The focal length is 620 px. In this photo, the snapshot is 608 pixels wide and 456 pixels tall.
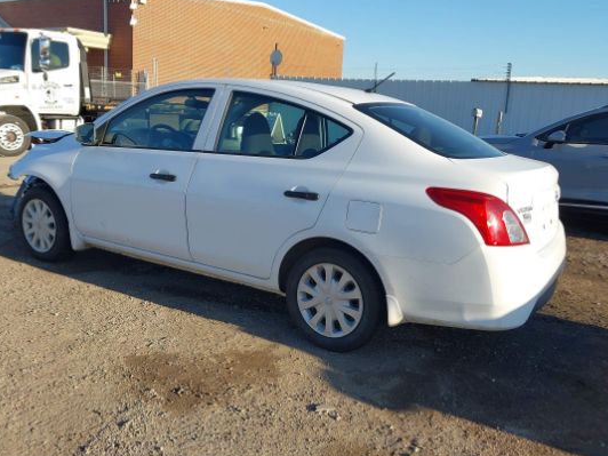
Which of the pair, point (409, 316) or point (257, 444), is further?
point (409, 316)

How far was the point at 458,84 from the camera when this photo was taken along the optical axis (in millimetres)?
19486

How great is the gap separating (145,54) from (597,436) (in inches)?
1133

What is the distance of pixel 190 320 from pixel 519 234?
7.51 ft

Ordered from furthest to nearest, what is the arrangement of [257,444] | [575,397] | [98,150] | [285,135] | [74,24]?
[74,24], [98,150], [285,135], [575,397], [257,444]

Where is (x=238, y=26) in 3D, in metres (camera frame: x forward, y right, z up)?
(32.80, -3.47, 10.63)

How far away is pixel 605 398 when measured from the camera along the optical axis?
3530 millimetres

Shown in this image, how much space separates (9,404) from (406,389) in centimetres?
214

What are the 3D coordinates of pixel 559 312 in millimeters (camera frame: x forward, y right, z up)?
(4883, 2014, -667)

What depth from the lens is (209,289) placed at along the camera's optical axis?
5.03m

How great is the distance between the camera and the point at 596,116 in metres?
7.71

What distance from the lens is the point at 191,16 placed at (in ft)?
99.7

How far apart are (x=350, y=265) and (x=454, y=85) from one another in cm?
1712

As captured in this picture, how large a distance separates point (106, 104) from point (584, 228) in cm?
1125

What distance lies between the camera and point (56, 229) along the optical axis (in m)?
5.32

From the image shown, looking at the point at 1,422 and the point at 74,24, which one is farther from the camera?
the point at 74,24

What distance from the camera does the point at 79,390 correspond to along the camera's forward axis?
3381mm

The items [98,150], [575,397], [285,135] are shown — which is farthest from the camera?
[98,150]

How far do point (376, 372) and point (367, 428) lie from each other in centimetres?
63

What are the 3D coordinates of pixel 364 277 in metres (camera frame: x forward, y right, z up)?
(3.73, 0.36, -0.30)

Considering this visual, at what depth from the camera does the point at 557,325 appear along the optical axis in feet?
15.1

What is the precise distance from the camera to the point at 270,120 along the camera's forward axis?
14.3 feet

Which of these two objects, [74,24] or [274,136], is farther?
[74,24]
